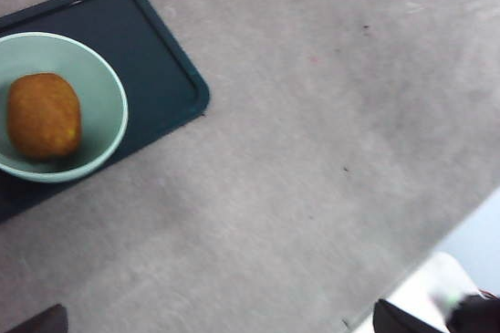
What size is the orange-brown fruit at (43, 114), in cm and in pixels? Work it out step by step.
Real size ≈ 7.1 cm
Edge pixels: (43, 73), (43, 159)
Apparent size = 159 - 73 = 86 px
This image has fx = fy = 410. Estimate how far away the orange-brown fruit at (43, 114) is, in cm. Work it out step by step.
Distance = focal length * real size / apparent size = 410 * 7.1 / 86 = 33.8 cm
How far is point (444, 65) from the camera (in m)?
0.551
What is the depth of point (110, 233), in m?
0.364
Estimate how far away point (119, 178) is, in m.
0.381
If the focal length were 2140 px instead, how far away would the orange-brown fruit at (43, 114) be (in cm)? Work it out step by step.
Distance = focal length * real size / apparent size = 2140 * 7.1 / 86 = 176.7 cm
